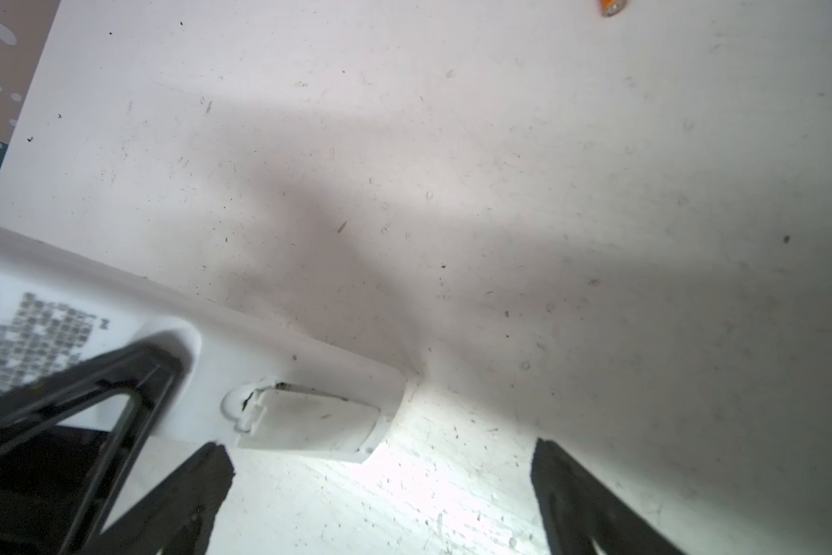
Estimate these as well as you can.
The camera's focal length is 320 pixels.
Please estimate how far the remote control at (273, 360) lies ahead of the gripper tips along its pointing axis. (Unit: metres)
0.031 metres
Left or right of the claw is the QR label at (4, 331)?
left
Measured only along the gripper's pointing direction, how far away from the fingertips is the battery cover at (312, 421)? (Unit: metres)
0.030 metres
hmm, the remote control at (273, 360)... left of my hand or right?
left
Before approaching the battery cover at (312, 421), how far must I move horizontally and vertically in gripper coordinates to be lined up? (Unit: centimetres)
left 2.7 centimetres, down 2.1 centimetres
